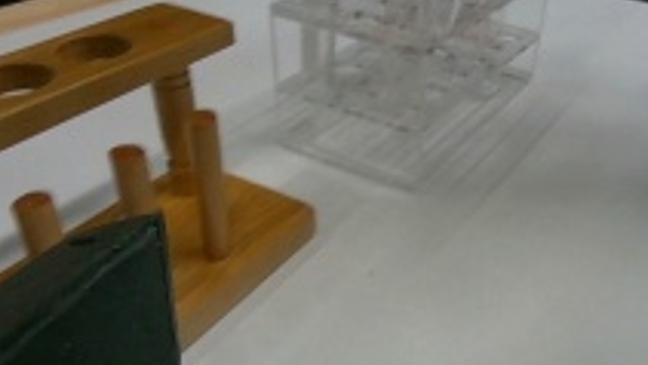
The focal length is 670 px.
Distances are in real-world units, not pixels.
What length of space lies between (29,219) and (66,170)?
15.8 cm

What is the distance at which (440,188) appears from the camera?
12.30 inches

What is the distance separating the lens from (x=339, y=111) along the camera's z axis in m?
0.356

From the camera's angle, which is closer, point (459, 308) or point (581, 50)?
point (459, 308)

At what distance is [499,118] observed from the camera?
37.0 centimetres

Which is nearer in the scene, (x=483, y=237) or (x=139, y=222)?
(x=139, y=222)

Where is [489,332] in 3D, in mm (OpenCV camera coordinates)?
(60, 55, 234)

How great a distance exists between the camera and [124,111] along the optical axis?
0.379 m

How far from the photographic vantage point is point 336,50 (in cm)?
32.3

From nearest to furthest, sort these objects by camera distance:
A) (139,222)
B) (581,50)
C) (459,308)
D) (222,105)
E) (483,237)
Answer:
(139,222), (459,308), (483,237), (222,105), (581,50)

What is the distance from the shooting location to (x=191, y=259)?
251 millimetres

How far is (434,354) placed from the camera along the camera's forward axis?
0.741 feet

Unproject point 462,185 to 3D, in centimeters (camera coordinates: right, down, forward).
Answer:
(6.6, 0.1, 31.4)

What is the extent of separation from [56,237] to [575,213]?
0.697ft

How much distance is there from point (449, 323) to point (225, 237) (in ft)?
0.283

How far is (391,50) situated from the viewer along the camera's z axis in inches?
11.47

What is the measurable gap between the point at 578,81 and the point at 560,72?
0.016 metres
